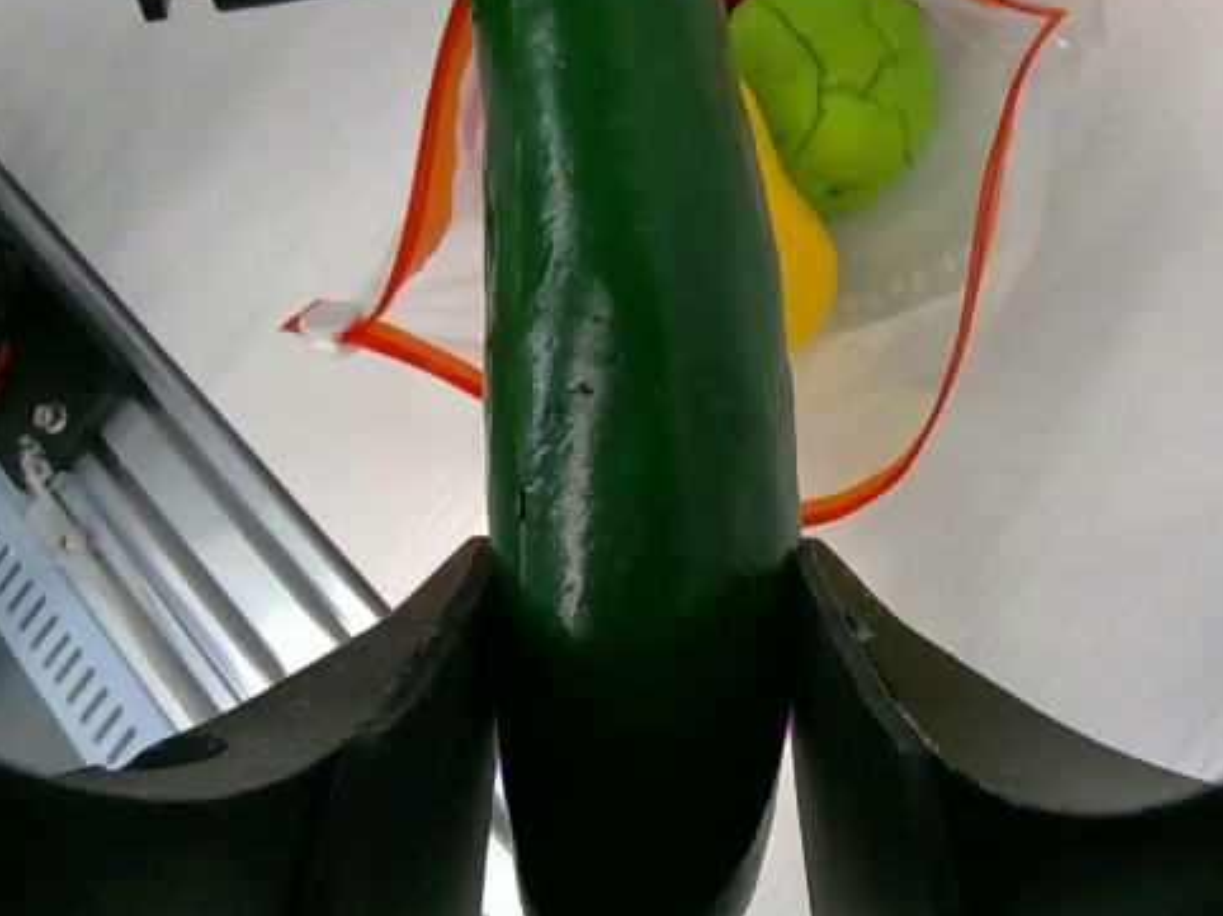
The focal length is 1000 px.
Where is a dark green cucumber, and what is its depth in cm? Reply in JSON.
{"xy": [638, 407], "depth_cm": 11.6}
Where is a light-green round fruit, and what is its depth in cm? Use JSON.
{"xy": [836, 59], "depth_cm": 28.0}
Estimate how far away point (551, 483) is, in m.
0.117
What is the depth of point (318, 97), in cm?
41.9
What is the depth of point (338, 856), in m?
0.066
